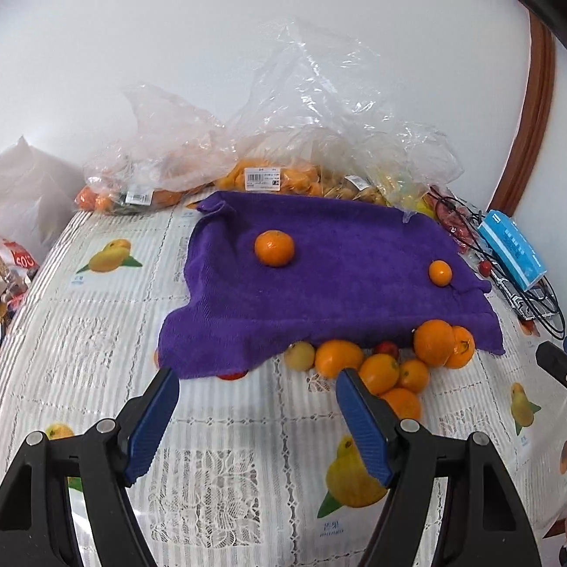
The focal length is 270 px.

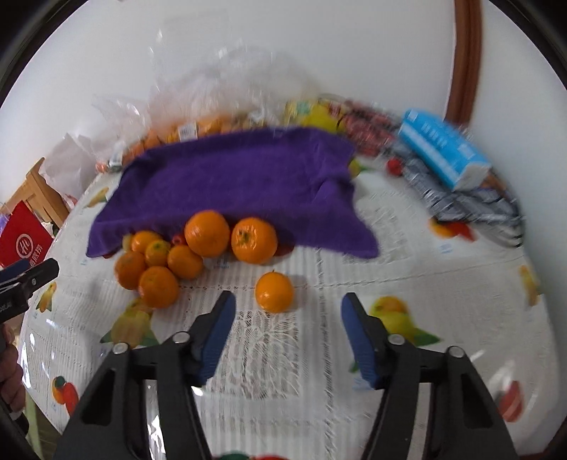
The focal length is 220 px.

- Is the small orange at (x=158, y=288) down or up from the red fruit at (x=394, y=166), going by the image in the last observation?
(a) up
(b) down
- b
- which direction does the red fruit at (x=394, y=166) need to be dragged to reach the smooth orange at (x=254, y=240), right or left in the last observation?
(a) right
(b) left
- b
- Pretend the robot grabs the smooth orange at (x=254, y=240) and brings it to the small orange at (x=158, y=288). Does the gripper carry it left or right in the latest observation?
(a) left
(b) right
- a
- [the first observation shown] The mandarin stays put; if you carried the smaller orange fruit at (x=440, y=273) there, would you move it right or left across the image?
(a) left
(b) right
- a
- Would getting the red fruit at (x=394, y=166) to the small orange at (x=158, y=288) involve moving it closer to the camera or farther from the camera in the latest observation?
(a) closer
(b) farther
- a
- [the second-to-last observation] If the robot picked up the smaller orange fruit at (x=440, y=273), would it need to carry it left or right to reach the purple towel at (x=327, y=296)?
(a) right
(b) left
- b
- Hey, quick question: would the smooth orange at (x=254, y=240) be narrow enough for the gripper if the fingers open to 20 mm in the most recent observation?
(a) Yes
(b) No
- b
